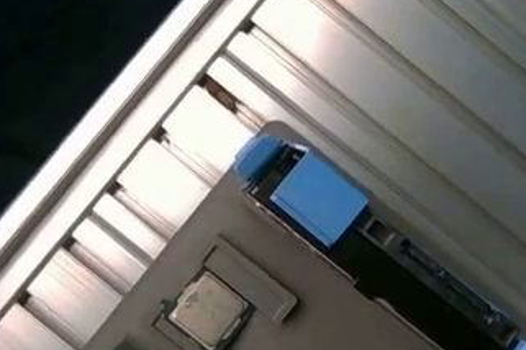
The breadth of the processor chip at [208, 309] is about 35 mm.
Along the camera's viewing axis, the processor chip at [208, 309] is 349 mm out.
